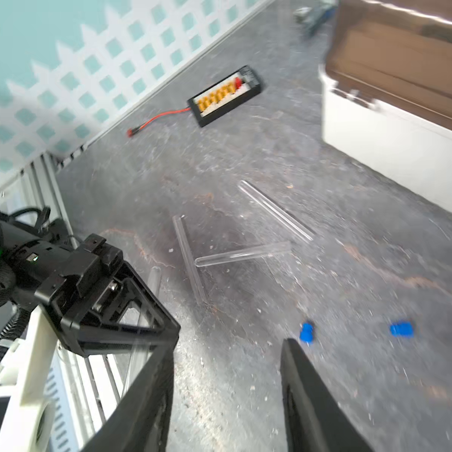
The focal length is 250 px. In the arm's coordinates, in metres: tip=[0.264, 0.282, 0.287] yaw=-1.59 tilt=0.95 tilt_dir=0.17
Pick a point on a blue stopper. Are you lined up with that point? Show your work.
Blue stopper: at (401, 328)
Where the gripper would land if lowered straight down: (279, 357)
Error right in the image ~ 0.146 m
Error up in the image ~ 0.030 m
Image right, in the arm's axes = (cos(yaw), sin(yaw)) = (cos(-1.59), sin(-1.59)) = (-0.019, -1.000)
Image up, in the arm's axes = (-sin(yaw), cos(yaw)) = (1.000, -0.019)
Move = error right * image right + error up * image up = 0.146 * (-0.019, -1.000) + 0.030 * (1.000, -0.019) = (0.027, -0.147) m
Goal = tip + move = (0.264, 0.282) + (0.027, -0.147) = (0.291, 0.135) m
Length of the move = sqrt(0.027**2 + (-0.147)**2) = 0.149 m
Lined up (within 0.02 m)? 0.149 >= 0.02, so no
